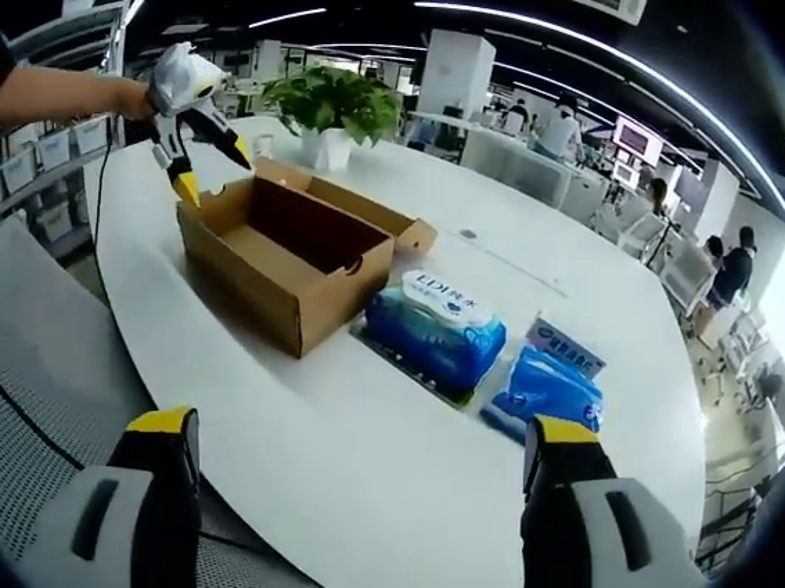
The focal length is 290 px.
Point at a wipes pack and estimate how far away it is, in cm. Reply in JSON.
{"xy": [442, 332], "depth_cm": 27.8}
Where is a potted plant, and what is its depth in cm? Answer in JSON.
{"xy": [341, 107], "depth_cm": 64.5}
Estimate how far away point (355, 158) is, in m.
0.920
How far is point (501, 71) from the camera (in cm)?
464.6
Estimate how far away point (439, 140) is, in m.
4.263
